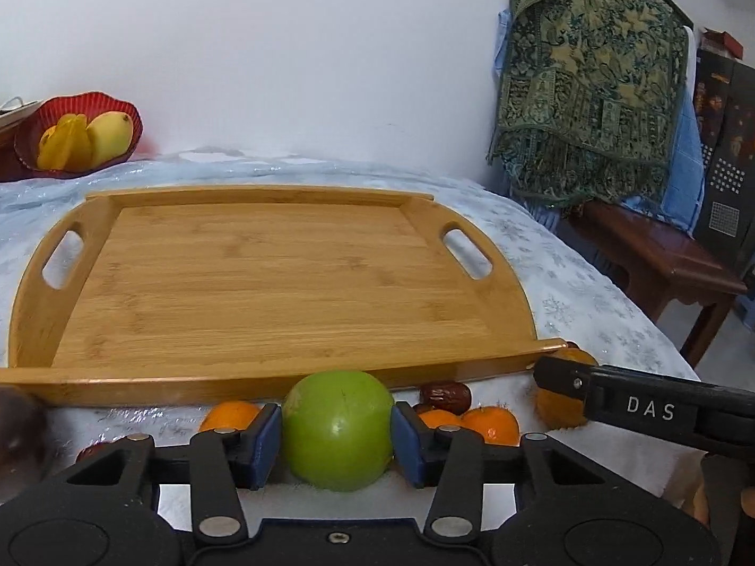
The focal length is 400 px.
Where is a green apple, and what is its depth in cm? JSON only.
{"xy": [335, 442], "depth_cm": 16.2}
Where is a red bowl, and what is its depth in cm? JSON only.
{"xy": [90, 102], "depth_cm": 51.5}
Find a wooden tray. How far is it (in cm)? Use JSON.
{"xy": [191, 294], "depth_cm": 26.5}
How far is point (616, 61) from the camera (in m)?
0.58
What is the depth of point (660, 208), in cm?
77.4
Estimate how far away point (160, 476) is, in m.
0.09
